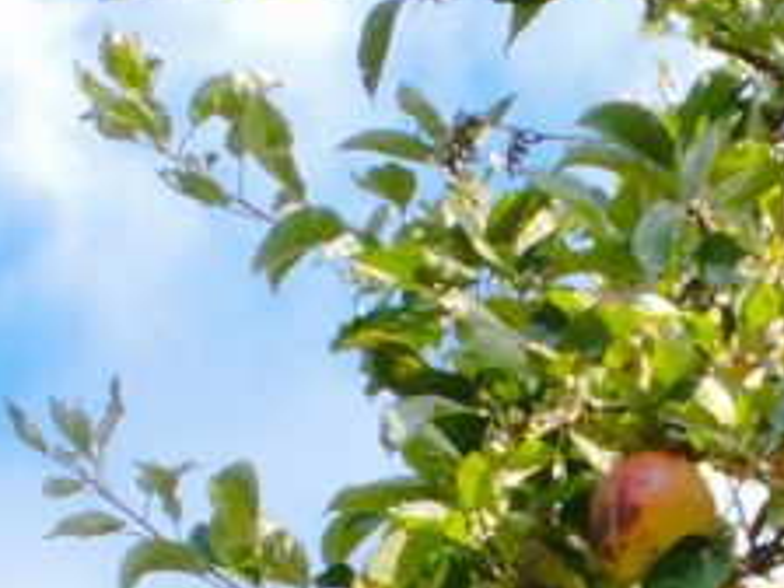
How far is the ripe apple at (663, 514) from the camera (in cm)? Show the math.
Endpoints: (594, 540), (709, 482)
Physical span: about 9.4 cm
Apparent span = sqrt((709 - 594)^2 + (540 - 482)^2) = 129 px
Focal length: about 3380 px
Depth = focal length * physical span / apparent span = 3380 * 9.4 / 129 = 246.3 cm
